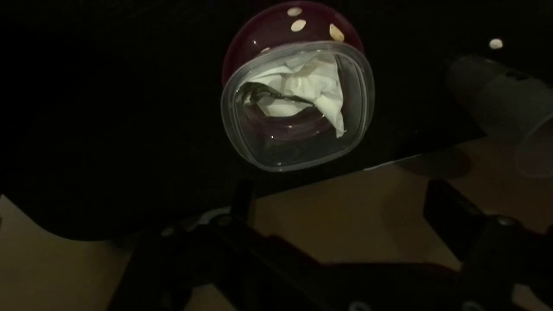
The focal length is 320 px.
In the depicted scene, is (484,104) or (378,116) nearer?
(484,104)

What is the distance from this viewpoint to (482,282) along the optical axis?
7.7 centimetres

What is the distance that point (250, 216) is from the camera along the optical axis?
139 mm

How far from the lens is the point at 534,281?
11.4 cm

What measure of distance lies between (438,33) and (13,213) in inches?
30.71

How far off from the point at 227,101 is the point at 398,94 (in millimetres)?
268

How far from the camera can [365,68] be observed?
0.34m

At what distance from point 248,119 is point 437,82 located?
0.29m

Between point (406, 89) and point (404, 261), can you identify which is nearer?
point (404, 261)

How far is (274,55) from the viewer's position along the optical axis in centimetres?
32.2

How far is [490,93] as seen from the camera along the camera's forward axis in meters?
0.37

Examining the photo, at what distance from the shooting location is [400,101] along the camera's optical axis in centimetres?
47.7

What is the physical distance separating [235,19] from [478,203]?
41.5 cm

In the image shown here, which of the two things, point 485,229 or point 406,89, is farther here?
point 406,89

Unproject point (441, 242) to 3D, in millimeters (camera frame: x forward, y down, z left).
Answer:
(421, 114, -216)

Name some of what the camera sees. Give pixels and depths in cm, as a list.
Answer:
- tissue [302, 82]: 39.1 cm

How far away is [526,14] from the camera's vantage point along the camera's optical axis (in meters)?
0.42

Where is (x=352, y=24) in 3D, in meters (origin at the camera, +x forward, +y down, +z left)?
(0.399, -0.167, -0.093)
